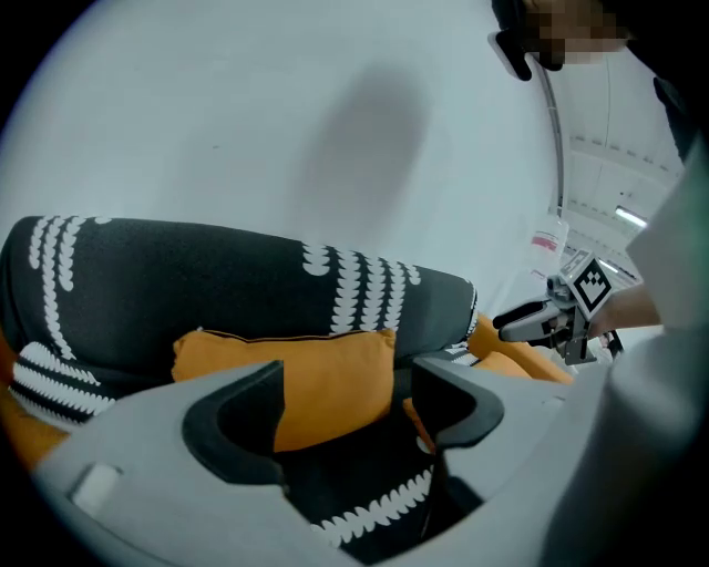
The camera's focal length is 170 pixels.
Q: Less than 41 centimeters from the camera: is that where the surface at [497, 247] is? Answer yes or no.
A: no
Q: Is distance camera to the surface at [318, 315] smaller than 56 centimeters? Answer yes or no.
A: yes
Q: What is the distance between the surface at [473, 303] and the cushion at [300, 378], measured point to point? Report lengths in centimetres.
A: ~76.1 centimeters
Q: How far off is the surface at [497, 310] from whoever took this picture? Report lengths in centimetres.
A: ~105.2 centimeters
Q: Which object lies further away from the lens, the surface at [473, 303] or the cushion at [300, 378]?
A: the surface at [473, 303]
Q: For this image, determine the depth of the surface at [233, 343]. Report lengths in centimetres.
A: ~17.6 centimeters
